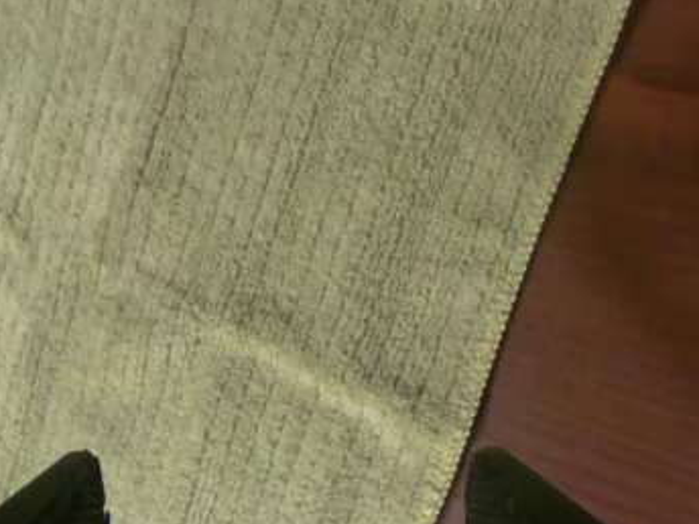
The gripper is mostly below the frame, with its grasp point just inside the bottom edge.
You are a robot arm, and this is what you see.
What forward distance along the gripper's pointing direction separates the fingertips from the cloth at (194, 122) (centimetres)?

14.6 cm

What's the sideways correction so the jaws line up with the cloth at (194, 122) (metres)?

0.028 m left

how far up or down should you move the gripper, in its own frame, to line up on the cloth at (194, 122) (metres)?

0.021 m up

